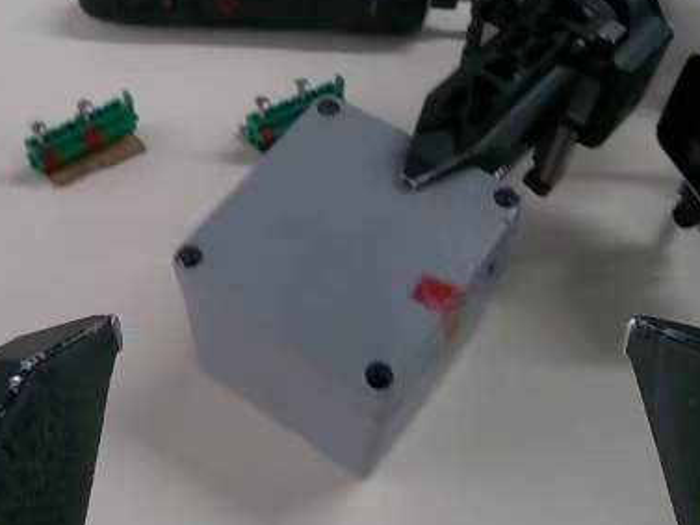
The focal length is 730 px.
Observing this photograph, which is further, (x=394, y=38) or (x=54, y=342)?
(x=394, y=38)

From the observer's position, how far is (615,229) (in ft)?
0.999

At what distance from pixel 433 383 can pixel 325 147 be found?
0.086m

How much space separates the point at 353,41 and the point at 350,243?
7.57 inches

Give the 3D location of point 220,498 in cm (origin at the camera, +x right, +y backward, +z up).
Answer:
(-4.0, -22.3, -7.3)

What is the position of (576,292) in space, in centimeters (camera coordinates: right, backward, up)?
(8.6, -28.4, -1.2)

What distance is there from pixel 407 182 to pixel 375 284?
3.8 centimetres

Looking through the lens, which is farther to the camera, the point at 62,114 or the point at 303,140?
the point at 62,114

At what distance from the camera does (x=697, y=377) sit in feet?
0.286

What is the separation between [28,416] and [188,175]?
24.4cm

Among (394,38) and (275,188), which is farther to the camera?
(394,38)

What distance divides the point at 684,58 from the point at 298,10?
0.186m

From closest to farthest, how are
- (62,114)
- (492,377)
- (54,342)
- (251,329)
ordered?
(54,342) < (251,329) < (492,377) < (62,114)

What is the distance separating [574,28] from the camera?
0.227 meters

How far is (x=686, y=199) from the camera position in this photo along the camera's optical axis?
249mm

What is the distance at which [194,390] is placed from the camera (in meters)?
0.245

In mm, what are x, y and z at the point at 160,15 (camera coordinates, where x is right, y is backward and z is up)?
(-94, -357, 122)

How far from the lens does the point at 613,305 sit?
0.923 feet

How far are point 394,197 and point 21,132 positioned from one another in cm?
18.9

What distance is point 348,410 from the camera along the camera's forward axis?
198 mm

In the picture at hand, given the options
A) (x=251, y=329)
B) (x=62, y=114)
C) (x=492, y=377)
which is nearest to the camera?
(x=251, y=329)

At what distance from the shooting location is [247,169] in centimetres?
31.1

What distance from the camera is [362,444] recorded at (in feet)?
0.690
